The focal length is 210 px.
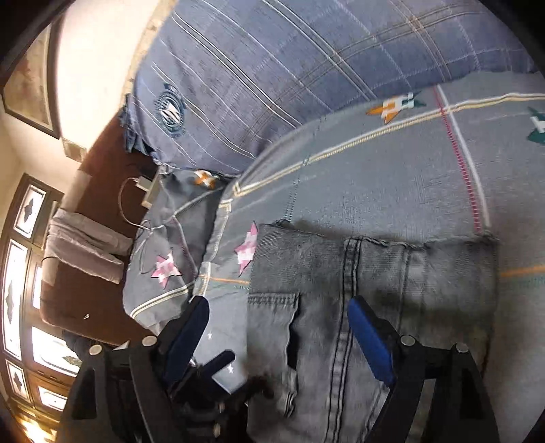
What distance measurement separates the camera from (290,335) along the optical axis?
163mm

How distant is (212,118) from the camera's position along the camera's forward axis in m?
0.423

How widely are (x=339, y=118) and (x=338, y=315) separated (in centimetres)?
32.1

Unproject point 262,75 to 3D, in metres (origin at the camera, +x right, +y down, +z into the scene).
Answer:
(-0.024, -0.306, 0.304)

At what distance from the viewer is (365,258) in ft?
0.486

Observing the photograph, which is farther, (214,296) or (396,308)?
(214,296)

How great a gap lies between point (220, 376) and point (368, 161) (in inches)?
15.45

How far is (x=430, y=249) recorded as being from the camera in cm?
12.3

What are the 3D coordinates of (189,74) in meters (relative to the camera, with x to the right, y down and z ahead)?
(-0.196, -0.375, 0.339)

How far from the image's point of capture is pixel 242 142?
0.456 metres

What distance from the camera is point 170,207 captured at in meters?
0.543

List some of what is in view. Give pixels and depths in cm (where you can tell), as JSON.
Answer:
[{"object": "dark wooden headboard", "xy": [102, 177], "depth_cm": 55.3}, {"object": "pants", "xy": [374, 279], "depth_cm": 13.8}, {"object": "window", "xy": [19, 290]}, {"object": "back pocket", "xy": [272, 313], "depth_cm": 18.5}]

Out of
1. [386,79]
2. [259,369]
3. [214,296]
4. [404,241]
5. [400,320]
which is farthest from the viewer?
[214,296]

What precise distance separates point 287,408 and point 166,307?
41.0 cm

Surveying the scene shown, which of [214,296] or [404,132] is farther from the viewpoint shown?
[214,296]

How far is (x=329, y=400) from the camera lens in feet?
0.402

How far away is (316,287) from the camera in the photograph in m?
0.167

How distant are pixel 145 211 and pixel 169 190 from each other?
0.187m
